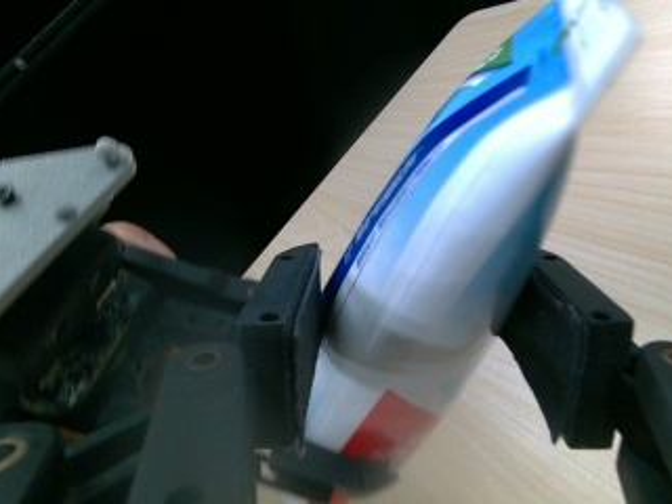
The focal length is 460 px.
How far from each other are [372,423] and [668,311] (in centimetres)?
16.8

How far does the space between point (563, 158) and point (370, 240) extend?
0.035 m

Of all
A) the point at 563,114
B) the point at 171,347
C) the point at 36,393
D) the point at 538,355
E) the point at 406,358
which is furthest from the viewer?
the point at 171,347

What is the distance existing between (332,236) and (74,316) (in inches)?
13.21

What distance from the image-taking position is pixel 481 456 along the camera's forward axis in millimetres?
224

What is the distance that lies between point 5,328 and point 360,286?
9.9 cm

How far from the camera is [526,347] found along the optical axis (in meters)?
0.089

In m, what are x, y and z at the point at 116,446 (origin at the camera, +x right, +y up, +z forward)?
(-0.031, -0.028, 0.068)

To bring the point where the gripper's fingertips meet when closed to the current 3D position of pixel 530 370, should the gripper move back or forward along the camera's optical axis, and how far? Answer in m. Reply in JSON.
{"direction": "back", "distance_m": 0.024}

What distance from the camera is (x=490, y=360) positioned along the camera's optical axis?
0.834 feet

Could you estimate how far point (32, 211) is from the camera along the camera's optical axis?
11.4cm

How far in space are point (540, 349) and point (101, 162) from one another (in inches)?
4.28

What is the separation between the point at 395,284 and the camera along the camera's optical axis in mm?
81

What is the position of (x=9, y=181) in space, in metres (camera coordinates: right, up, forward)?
(-0.079, 0.017, 0.117)

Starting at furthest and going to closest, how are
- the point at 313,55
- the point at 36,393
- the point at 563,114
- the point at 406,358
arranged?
the point at 313,55 > the point at 36,393 > the point at 406,358 > the point at 563,114

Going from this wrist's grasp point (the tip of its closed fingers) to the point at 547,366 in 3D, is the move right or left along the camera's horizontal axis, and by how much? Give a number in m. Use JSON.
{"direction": "right", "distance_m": 0.020}

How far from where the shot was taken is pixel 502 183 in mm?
67

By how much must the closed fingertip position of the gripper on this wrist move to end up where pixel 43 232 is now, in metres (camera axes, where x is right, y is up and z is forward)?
(-0.086, 0.011, 0.001)

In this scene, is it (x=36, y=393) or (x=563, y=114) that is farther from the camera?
(x=36, y=393)

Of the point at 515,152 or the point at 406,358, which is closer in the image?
the point at 515,152

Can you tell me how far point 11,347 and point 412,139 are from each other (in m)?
0.416

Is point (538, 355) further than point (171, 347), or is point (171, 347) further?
point (171, 347)

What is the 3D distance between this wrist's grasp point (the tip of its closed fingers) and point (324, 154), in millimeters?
884

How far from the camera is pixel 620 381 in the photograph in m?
0.068

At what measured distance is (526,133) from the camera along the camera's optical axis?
0.211 ft

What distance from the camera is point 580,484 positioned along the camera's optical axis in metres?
0.187

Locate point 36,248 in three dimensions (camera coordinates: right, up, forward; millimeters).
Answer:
(-69, 1, 111)
